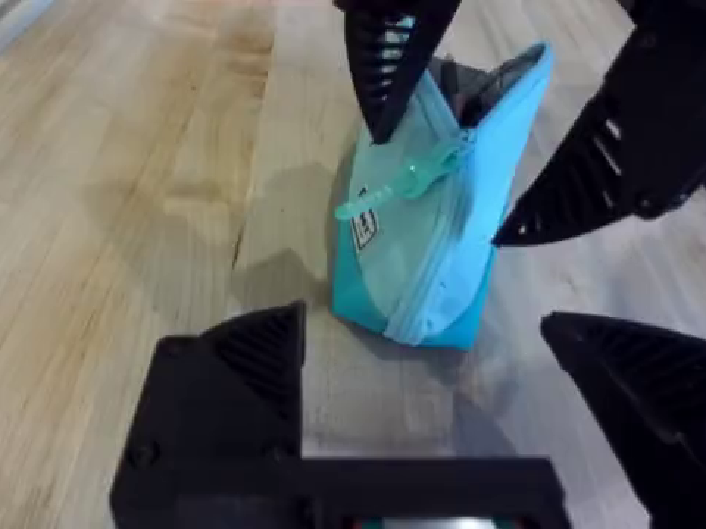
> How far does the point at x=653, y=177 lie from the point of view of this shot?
17.1 cm
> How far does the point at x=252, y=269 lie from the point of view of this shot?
28.6 cm
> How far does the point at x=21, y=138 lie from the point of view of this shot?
30.2 cm
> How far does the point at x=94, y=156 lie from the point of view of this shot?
30.8 cm
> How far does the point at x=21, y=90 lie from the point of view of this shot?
32.8 cm
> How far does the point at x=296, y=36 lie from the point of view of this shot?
46.8 cm
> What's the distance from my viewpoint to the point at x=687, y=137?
16.4 cm
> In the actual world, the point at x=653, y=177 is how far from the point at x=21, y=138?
31.9 cm
